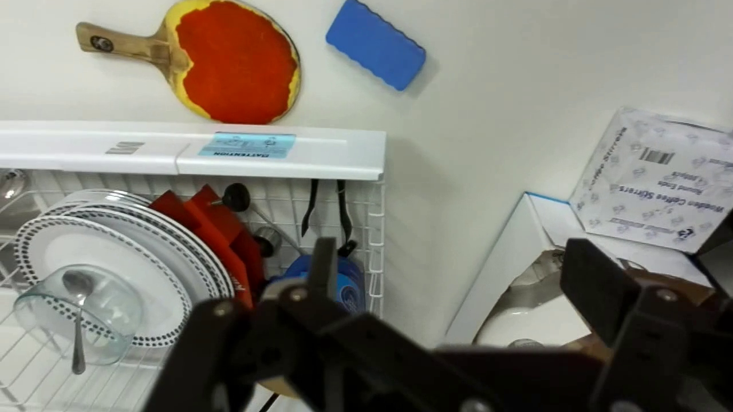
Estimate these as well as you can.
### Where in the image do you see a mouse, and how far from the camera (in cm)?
I can't spot any mouse.

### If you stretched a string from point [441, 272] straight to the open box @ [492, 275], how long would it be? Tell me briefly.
About 8.4 cm, straight-line.

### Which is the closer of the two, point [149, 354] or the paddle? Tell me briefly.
The paddle sits closer.

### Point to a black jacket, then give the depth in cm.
I can't answer that: there isn't a black jacket in the photo.

